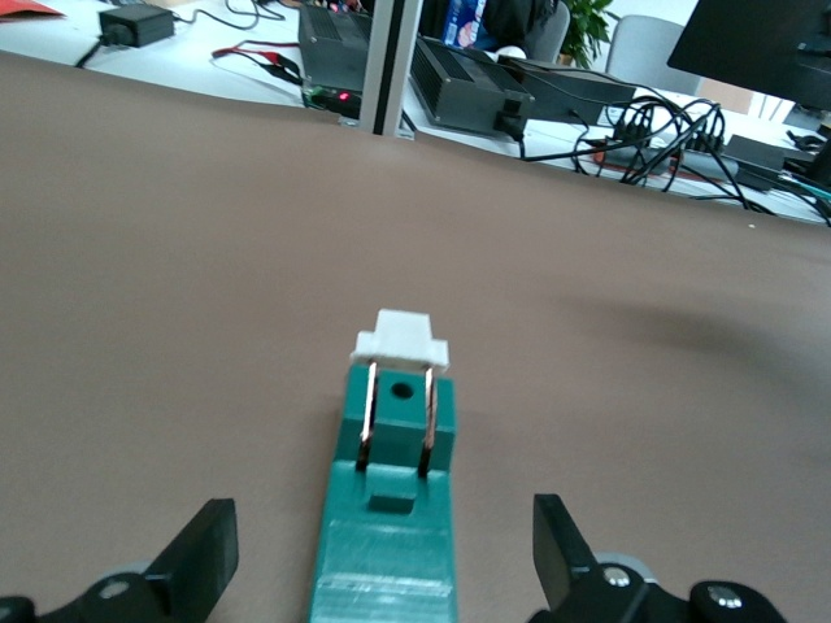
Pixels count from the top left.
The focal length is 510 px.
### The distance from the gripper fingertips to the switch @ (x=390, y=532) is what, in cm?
1.1 cm

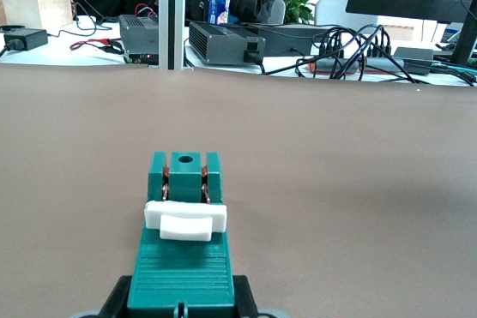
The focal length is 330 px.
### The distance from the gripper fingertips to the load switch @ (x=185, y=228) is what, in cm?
4.0 cm

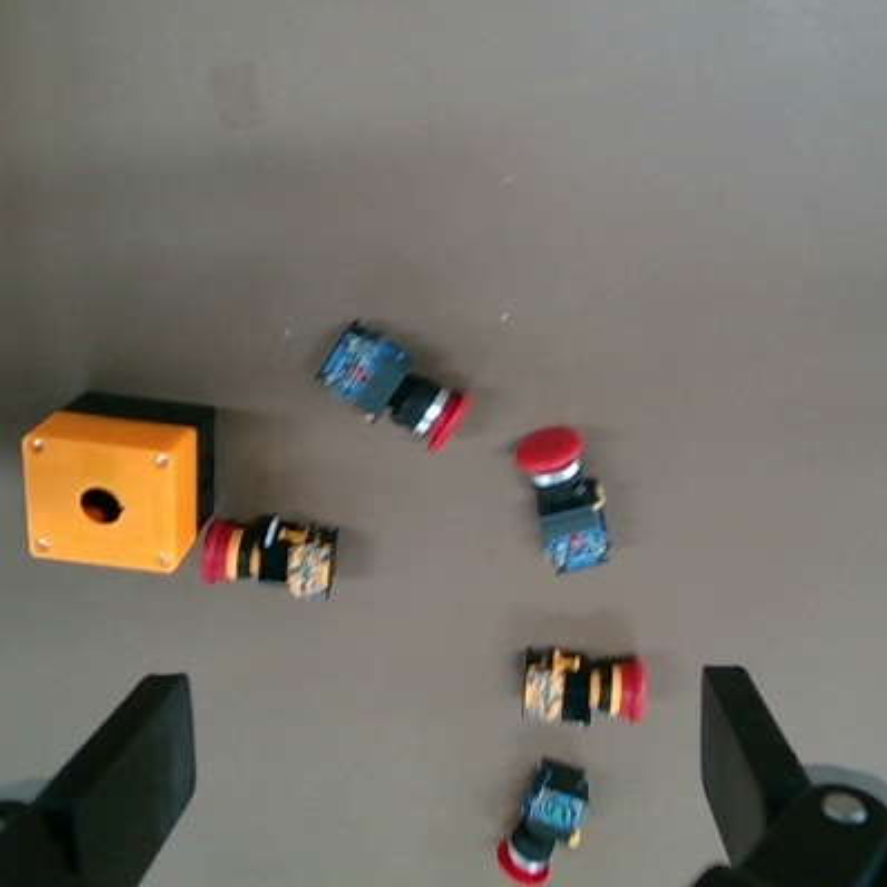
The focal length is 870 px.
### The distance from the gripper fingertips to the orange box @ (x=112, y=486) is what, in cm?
34.1 cm

